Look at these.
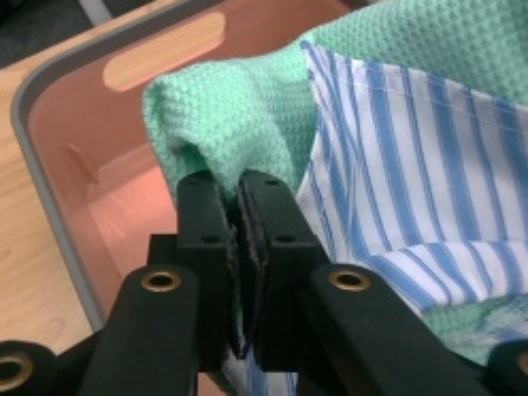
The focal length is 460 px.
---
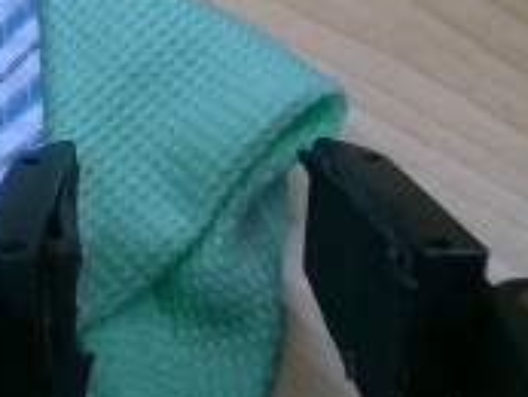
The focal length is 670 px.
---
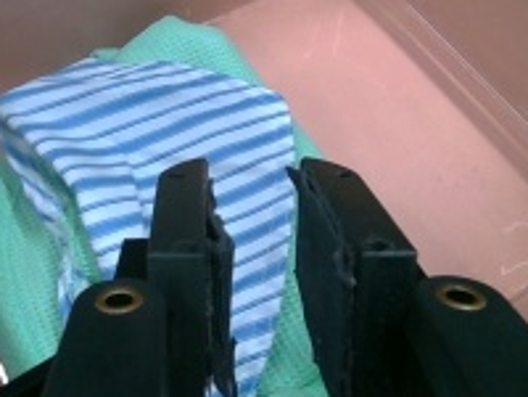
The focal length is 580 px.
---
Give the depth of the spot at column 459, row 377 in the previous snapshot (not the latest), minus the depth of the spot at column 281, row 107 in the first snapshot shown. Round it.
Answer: -2in.
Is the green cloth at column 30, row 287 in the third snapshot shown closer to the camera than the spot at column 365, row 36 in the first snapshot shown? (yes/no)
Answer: No.
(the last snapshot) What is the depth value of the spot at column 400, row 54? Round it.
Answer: 11in.
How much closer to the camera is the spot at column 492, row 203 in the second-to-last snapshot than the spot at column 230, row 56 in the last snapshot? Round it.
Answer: 4in.
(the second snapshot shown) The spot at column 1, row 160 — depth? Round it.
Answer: 4in.
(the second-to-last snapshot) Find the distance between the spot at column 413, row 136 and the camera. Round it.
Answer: 6in.
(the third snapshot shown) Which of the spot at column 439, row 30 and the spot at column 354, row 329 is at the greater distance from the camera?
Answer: The spot at column 439, row 30.
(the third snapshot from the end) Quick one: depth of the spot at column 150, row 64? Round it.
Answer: 11in.
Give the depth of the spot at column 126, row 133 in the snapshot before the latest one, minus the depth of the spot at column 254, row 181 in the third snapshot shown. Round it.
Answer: -4in.
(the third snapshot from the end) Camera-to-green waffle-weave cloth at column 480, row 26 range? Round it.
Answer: 5in.
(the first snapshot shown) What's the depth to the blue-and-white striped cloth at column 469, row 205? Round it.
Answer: 5in.
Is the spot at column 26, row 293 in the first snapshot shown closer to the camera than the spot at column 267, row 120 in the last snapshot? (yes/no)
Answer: No.
